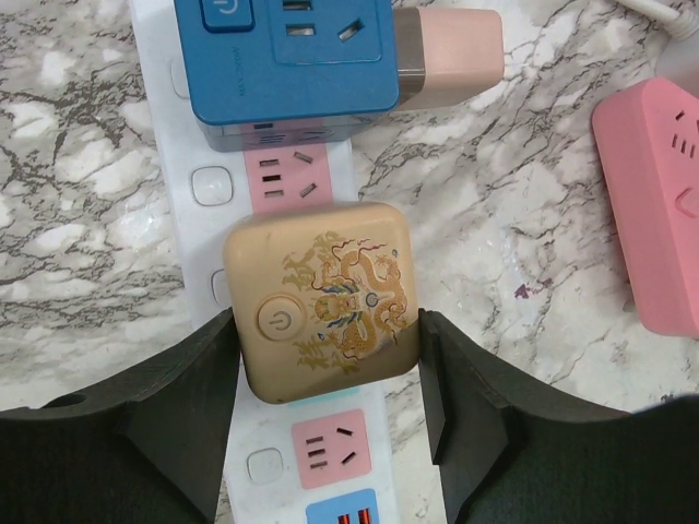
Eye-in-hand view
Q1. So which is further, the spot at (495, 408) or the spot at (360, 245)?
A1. the spot at (360, 245)

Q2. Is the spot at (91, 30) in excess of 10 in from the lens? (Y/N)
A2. N

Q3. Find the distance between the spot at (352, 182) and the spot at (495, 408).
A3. 5.6 in

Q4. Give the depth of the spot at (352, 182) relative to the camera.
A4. 7.8 in

